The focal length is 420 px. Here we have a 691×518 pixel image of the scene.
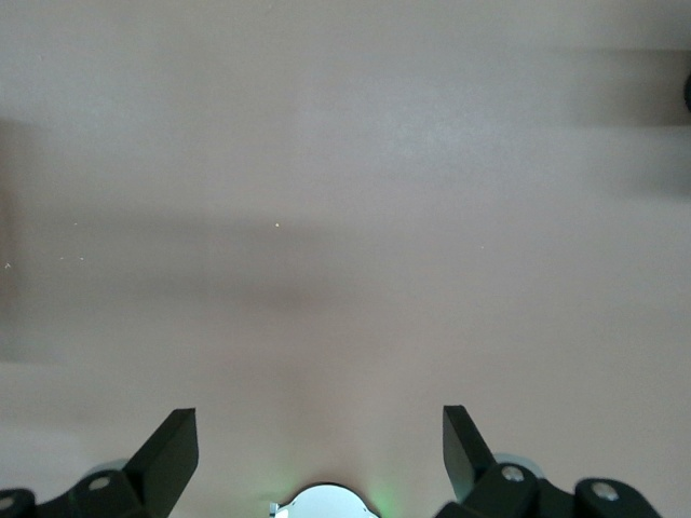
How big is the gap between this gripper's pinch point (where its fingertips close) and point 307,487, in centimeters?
67.5

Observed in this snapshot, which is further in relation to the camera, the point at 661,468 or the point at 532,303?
the point at 661,468

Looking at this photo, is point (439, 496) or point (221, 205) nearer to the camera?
point (221, 205)

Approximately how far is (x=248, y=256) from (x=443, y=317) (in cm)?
31.9

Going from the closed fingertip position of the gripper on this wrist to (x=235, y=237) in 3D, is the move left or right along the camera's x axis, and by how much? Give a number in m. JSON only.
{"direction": "left", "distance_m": 0.161}

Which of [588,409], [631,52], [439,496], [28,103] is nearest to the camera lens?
[631,52]

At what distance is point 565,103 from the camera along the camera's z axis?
0.583 m

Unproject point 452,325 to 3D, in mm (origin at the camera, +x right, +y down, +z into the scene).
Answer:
(166, 103, 662)

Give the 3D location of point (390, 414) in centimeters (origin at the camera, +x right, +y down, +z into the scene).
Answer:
(7.1, 26.0, 70.2)

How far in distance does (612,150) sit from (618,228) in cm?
11.5

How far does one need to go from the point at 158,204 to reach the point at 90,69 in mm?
209

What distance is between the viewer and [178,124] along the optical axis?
606mm

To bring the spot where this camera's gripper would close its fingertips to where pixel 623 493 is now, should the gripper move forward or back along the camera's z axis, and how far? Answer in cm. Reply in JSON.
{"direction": "back", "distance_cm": 7.1}

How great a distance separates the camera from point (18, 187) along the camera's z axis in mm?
633

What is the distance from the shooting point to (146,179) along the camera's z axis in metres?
0.625

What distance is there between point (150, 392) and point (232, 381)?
0.145 meters

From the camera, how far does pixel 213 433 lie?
0.721 m

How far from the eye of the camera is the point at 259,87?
59.1 centimetres

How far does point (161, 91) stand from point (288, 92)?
0.605 ft

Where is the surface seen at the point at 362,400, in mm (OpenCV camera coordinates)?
(24, 235, 698)

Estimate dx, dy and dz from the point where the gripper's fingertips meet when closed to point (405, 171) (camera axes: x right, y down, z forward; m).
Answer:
(0.095, -0.191, 0.447)

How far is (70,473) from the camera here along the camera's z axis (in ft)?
2.462

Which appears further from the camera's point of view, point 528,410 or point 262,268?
point 528,410

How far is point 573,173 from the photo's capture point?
0.604 m

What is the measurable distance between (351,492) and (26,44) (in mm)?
858

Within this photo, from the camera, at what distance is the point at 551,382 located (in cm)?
68.0

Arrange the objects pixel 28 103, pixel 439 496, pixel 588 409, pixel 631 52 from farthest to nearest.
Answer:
pixel 439 496 → pixel 588 409 → pixel 28 103 → pixel 631 52
